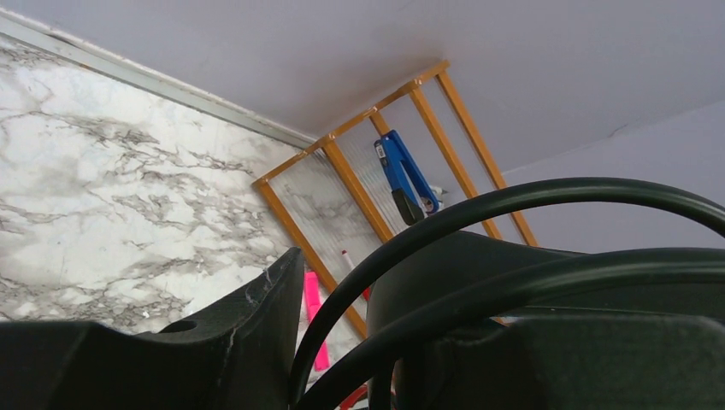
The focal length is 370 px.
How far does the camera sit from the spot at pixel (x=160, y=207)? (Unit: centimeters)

49.8 cm.

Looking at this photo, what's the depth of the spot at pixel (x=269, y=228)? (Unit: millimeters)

Its depth is about 604 mm.

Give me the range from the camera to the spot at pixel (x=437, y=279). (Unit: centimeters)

It's 9.3 cm away.

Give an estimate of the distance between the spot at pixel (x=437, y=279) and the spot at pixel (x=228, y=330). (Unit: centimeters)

I get 5.0 cm.

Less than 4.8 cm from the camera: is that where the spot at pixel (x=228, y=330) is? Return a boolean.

false

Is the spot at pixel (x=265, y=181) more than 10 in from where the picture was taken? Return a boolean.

true

